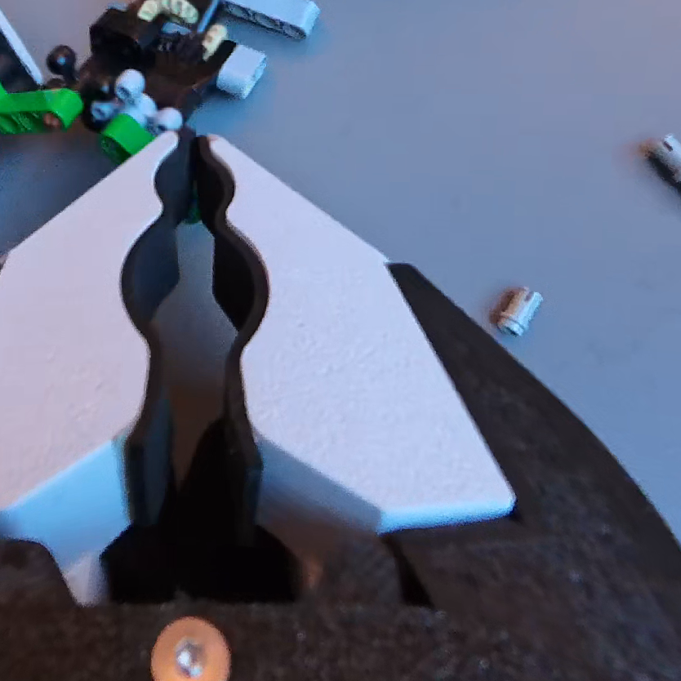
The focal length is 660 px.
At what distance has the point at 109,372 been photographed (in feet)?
0.251

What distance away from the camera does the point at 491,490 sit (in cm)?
7.4

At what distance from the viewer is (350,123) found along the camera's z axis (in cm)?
16.2

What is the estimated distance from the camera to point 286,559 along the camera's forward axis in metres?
0.152

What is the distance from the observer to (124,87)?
13.7cm
